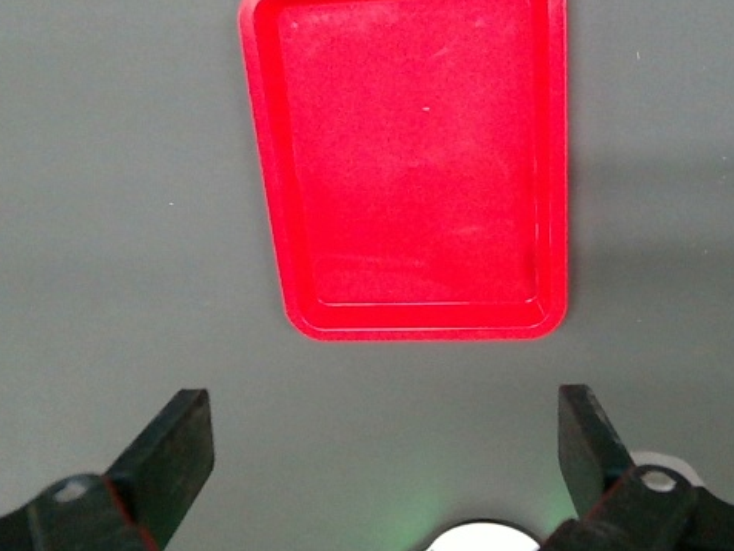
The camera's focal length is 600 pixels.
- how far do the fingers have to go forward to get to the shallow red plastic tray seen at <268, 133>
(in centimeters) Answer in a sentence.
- The approach-axis offset between the TCP and the shallow red plastic tray seen at <268, 133> is 36.1 centimeters.
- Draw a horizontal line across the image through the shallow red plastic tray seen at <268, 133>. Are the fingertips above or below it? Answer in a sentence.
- In the image, the fingertips are below the shallow red plastic tray seen at <268, 133>.
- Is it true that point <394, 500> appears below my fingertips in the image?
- Yes.
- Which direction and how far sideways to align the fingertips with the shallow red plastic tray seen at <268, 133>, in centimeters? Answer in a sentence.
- The sideways correction needed to align the end effector with the shallow red plastic tray seen at <268, 133> is 12.6 centimeters left.
